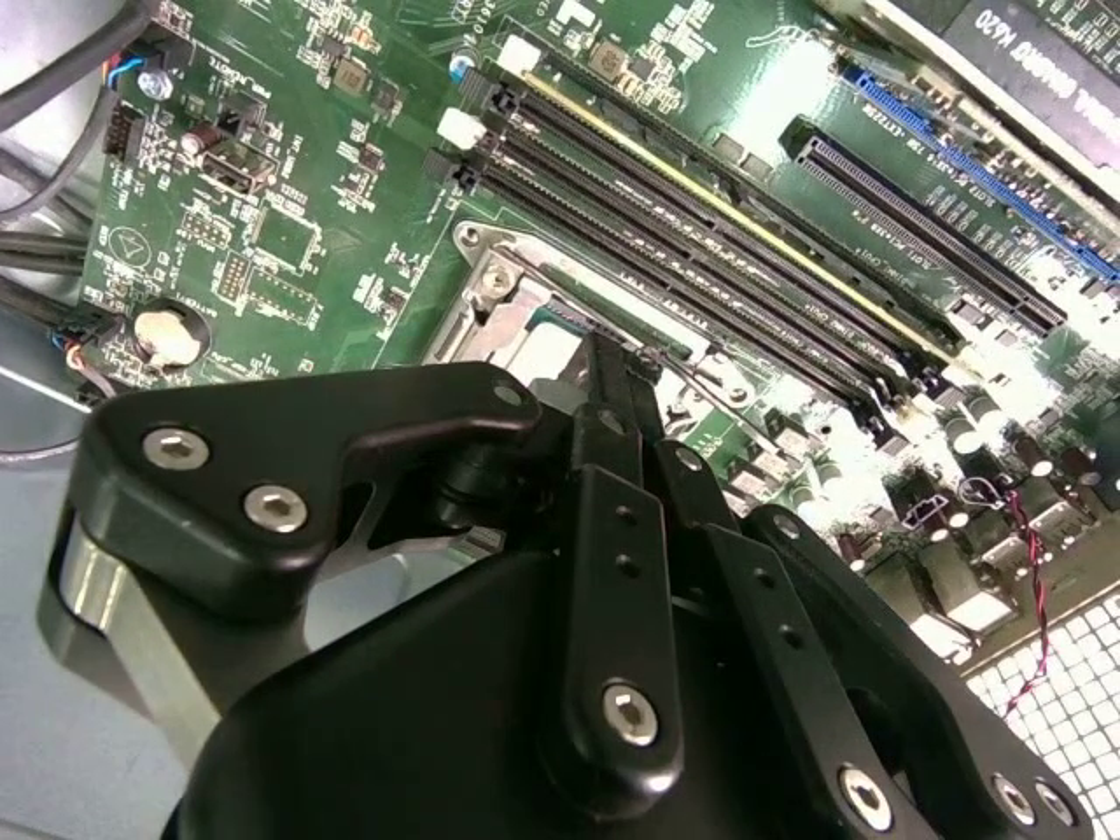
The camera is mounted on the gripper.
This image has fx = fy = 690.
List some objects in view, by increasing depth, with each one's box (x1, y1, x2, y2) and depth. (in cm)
black cable: [0, 0, 158, 131], 15.0 cm
black cable: [0, 88, 119, 224], 15.4 cm
black expansion slot: [518, 28, 966, 354], 15.9 cm
black expansion slot: [782, 121, 1066, 338], 16.3 cm
black expansion slot: [497, 131, 898, 396], 18.2 cm
black expansion slot: [506, 130, 920, 368], 18.5 cm
green computer motherboard: [82, 0, 1120, 530], 19.0 cm
black expansion slot: [425, 152, 878, 416], 19.8 cm
black cable: [0, 231, 88, 257], 21.4 cm
black cable: [0, 250, 82, 276], 21.7 cm

